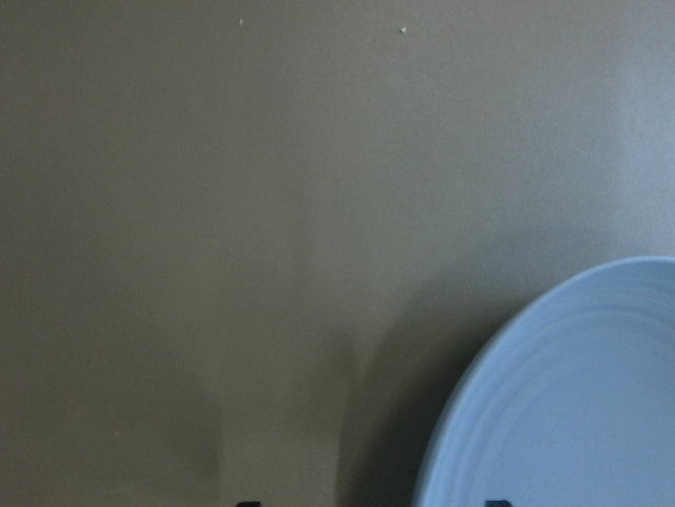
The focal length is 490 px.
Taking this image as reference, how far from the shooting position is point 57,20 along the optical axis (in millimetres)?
160

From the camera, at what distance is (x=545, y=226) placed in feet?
0.705

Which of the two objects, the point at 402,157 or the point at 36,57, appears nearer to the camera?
the point at 36,57

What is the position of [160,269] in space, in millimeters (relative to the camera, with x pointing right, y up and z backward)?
(-59, -4, -163)

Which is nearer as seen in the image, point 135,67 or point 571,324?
point 135,67

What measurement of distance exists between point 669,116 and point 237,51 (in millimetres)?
213

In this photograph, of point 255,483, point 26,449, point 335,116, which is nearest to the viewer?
point 26,449

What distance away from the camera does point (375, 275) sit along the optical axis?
0.188 m

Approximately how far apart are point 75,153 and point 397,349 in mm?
131

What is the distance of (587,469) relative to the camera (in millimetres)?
207

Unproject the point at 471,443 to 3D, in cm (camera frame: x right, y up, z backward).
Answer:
(5.0, -7.0, -18.3)

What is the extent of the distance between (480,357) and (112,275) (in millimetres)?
125

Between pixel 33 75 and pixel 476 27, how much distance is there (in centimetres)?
17.2

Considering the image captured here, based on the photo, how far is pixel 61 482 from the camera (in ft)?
0.489

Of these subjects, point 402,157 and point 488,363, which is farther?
point 402,157

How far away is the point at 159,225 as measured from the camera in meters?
0.165

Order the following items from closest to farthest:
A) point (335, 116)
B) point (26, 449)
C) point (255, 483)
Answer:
point (26, 449) < point (255, 483) < point (335, 116)

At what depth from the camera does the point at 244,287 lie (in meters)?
0.172

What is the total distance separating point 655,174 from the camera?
23.8 cm

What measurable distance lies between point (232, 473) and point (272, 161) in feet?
0.358

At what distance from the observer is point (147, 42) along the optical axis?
0.168m

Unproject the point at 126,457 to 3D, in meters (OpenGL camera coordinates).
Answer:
(-0.067, -0.064, -0.155)

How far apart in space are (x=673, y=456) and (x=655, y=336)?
0.056 meters
